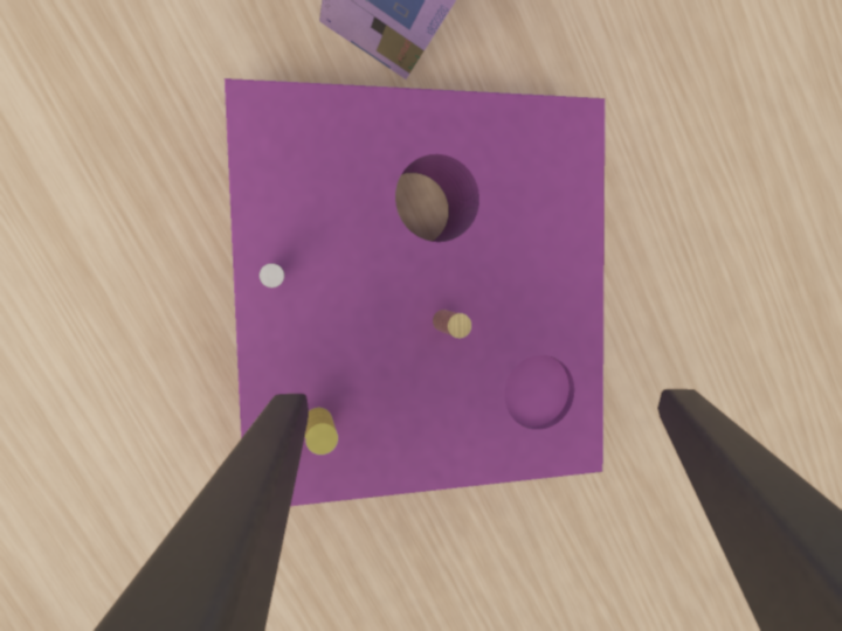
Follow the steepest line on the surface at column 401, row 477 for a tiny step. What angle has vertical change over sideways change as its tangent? 0°
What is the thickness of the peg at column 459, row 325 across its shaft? 6mm
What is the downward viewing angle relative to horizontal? 76°
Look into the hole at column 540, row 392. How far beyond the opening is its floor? 3mm
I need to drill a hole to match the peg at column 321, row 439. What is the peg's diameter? 7mm
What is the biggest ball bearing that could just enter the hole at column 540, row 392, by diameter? 21mm
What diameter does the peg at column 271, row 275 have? 5mm
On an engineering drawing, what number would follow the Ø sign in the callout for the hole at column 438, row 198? 23mm
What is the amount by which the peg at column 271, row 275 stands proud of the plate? 28mm
